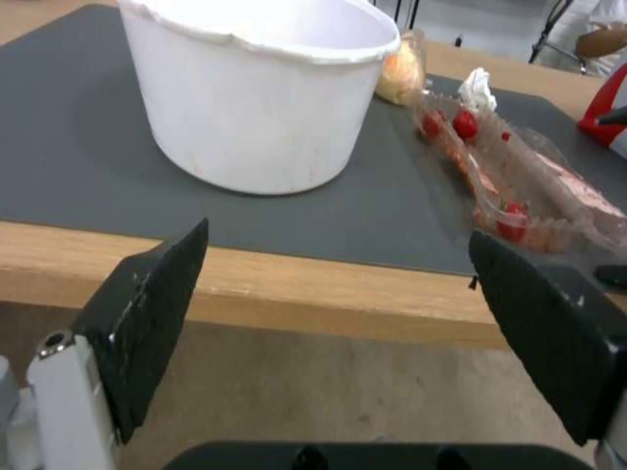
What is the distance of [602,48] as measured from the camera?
1.54 m

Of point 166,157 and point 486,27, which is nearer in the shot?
point 166,157

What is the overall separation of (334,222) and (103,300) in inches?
7.19

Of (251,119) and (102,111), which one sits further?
(102,111)

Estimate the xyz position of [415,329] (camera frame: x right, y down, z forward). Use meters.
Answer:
(0.068, 0.046, 0.210)

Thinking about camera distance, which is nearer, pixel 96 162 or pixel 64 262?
pixel 64 262

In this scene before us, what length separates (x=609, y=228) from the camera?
0.28 metres

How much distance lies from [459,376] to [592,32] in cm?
151.4

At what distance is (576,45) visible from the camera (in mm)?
1678

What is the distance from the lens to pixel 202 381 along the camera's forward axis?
102.2 centimetres

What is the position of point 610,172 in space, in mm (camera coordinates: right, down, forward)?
(381, -63, 403)

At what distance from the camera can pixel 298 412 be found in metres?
1.00

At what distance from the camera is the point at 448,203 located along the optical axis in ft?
0.96

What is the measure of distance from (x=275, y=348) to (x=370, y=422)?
36.7 centimetres

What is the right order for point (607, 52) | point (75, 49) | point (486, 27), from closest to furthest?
1. point (75, 49)
2. point (607, 52)
3. point (486, 27)

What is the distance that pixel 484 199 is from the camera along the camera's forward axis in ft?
0.85

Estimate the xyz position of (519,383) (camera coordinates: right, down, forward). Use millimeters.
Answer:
(783, 415, 1193)

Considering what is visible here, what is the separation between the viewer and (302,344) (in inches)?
45.22

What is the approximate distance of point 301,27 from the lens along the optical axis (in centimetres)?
34.6

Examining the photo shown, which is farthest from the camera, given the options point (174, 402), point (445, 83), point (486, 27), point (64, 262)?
point (486, 27)

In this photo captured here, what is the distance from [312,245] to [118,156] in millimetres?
163

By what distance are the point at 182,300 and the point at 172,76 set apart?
142mm

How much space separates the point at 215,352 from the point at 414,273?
39.11 inches
